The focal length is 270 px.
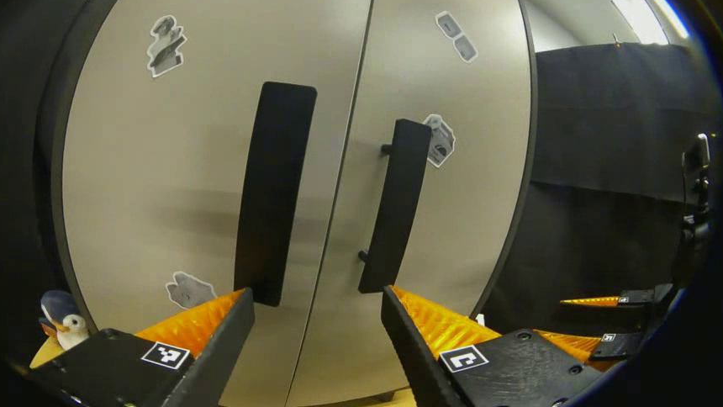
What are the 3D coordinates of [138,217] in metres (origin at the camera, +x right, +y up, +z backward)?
(-0.151, -0.016, -0.138)

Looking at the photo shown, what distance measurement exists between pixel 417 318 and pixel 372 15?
0.738 ft

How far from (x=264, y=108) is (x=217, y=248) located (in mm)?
113

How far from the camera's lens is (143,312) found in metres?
0.153

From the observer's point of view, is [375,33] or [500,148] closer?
[375,33]

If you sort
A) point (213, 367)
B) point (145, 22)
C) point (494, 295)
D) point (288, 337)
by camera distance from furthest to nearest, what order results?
point (494, 295)
point (288, 337)
point (145, 22)
point (213, 367)

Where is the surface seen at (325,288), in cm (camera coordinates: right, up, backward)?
(-2.6, -7.5, -19.7)

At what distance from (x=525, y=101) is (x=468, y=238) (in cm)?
18.5

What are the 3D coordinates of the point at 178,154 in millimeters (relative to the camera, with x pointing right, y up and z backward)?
(-114, 32, -137)

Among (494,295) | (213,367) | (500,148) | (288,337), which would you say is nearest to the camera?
(213,367)

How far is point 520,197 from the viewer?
0.272 meters

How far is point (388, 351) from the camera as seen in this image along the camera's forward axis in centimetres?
25.0

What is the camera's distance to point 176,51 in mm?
117

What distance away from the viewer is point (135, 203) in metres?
0.135

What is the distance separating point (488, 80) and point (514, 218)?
0.563 feet

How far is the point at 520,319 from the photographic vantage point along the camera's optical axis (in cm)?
52.0

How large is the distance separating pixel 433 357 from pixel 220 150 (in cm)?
16.4

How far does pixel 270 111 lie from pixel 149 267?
0.160 metres

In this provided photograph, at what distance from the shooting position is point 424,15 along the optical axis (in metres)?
0.172

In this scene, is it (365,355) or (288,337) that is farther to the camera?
(365,355)

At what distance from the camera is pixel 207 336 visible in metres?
0.082

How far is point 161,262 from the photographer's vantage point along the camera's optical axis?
0.149 m
